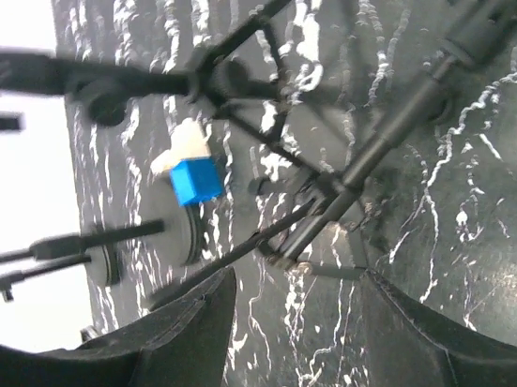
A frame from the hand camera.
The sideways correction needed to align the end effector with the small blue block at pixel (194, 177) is 10.2 cm to the left.
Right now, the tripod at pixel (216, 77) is 13.1 cm from the gripper tips.
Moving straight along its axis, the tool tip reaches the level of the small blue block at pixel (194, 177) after 18.8 cm.
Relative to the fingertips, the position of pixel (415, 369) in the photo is lower.
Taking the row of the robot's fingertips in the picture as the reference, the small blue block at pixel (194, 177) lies above it.
